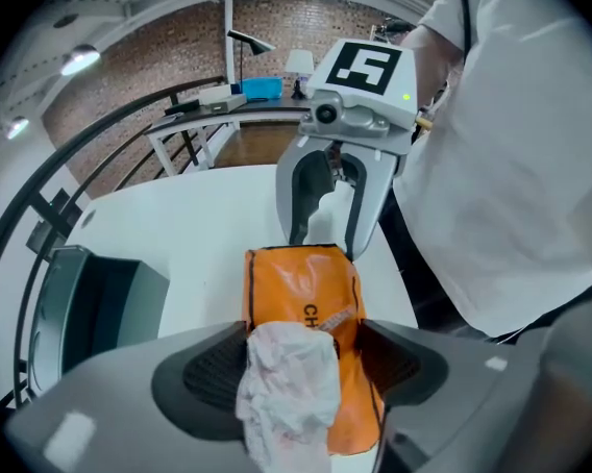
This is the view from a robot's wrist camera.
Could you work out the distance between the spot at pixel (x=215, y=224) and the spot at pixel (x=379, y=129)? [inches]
About 10 in apart.
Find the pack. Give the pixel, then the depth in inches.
(x=306, y=287), 4 in
